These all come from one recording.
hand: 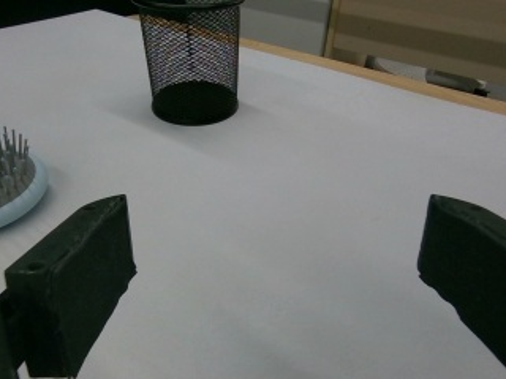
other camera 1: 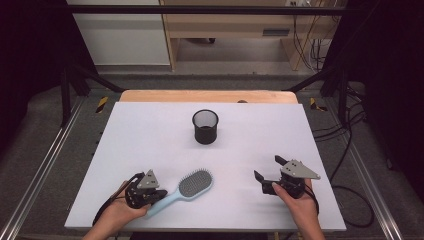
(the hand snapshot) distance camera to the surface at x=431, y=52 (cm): 126.5
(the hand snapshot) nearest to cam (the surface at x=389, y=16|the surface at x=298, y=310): surface at x=298, y=310
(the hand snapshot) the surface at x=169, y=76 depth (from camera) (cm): 27.7
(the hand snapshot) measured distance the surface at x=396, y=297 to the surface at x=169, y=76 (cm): 22.7
